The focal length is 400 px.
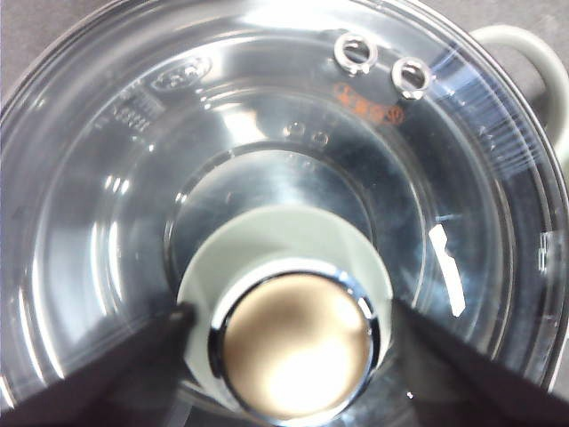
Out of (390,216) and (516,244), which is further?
(390,216)

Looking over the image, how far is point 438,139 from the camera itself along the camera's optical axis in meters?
0.190

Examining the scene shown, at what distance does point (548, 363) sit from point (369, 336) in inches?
4.27

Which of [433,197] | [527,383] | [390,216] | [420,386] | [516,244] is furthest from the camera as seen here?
[390,216]

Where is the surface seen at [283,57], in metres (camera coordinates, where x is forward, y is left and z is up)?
(0.167, 0.005, 0.064)

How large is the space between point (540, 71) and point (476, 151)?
1.93 inches

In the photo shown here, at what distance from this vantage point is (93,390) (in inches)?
3.00

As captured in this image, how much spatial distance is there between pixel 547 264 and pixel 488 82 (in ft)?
0.262

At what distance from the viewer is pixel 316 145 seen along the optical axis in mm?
252

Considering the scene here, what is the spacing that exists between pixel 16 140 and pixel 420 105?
0.514 ft

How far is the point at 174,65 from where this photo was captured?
6.39 inches

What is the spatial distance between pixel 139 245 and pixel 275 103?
0.116 meters

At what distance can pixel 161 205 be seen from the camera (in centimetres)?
24.6

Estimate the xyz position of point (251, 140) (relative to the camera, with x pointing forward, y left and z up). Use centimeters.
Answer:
(24.4, 2.7, 4.3)

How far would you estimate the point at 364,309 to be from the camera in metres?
0.107

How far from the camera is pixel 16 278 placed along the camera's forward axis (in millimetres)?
160

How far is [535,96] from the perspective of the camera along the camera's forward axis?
30.7 centimetres

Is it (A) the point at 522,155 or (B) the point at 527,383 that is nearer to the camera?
(B) the point at 527,383

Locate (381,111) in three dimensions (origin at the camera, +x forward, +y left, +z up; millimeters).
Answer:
(193, -41, 48)

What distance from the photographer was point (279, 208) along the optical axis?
13.5 centimetres

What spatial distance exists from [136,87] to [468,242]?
17.3 cm

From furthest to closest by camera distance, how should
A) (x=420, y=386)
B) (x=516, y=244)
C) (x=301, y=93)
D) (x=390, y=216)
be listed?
(x=390, y=216)
(x=301, y=93)
(x=516, y=244)
(x=420, y=386)

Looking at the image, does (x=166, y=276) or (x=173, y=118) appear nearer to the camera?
(x=173, y=118)
